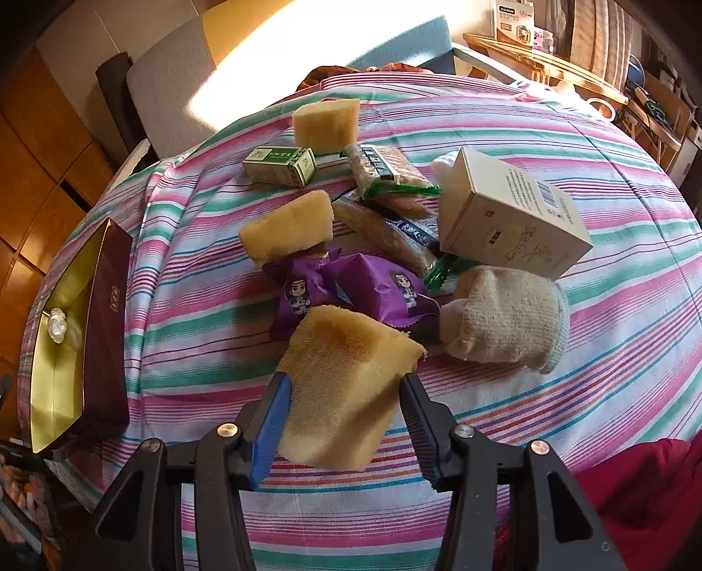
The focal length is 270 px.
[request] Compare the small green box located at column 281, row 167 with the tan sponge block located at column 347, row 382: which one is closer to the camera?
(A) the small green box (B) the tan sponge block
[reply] (B) the tan sponge block
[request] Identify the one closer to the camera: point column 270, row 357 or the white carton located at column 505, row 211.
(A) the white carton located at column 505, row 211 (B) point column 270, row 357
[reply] (A) the white carton located at column 505, row 211
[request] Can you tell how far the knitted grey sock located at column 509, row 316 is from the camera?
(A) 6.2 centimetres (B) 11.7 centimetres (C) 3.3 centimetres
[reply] (B) 11.7 centimetres
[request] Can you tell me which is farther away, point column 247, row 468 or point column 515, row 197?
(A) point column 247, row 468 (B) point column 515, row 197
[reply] (B) point column 515, row 197
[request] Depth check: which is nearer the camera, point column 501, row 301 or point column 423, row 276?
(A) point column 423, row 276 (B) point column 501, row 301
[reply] (B) point column 501, row 301
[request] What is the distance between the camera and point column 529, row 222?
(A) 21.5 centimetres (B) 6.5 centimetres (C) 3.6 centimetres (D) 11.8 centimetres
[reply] (D) 11.8 centimetres
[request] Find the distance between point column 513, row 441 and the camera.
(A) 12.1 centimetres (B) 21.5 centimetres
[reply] (A) 12.1 centimetres
